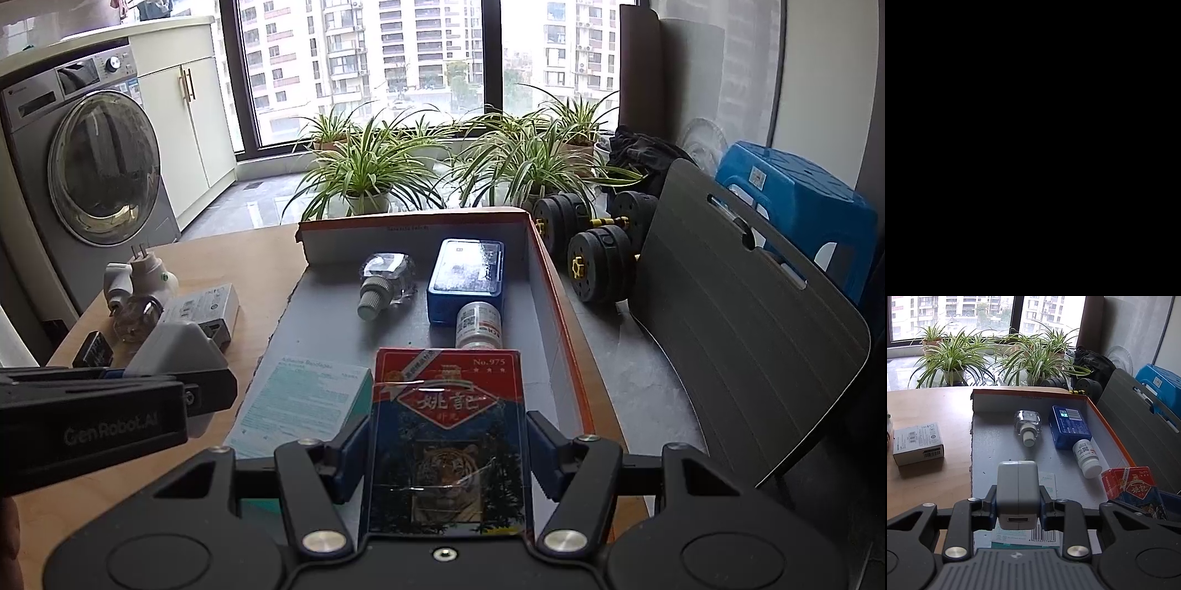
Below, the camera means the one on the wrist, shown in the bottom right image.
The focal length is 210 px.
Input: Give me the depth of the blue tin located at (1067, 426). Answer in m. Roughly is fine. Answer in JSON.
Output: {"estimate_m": 0.34}
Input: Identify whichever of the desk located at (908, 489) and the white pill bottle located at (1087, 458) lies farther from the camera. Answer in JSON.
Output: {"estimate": "white pill bottle"}
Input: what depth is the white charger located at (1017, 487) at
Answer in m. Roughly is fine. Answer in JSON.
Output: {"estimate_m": 0.12}
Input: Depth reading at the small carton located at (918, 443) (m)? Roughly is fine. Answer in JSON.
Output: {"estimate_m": 0.26}
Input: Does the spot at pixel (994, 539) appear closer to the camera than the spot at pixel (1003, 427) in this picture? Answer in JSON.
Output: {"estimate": true}
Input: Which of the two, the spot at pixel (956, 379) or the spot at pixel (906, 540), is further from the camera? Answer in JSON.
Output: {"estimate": "spot at pixel (956, 379)"}
